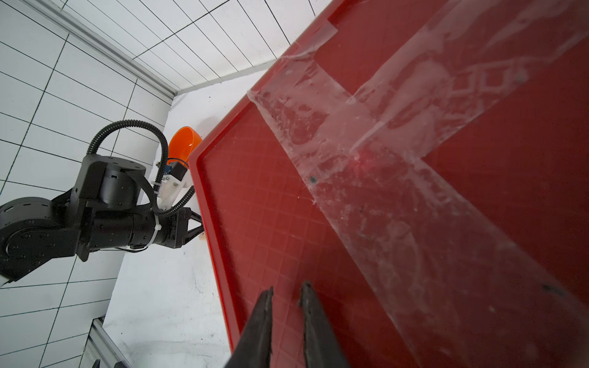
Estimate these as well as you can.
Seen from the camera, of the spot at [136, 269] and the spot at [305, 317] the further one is the spot at [136, 269].
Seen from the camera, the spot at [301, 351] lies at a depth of 3.7 inches.
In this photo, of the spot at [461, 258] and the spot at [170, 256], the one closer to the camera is the spot at [461, 258].
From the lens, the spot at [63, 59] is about 20.8 inches away.
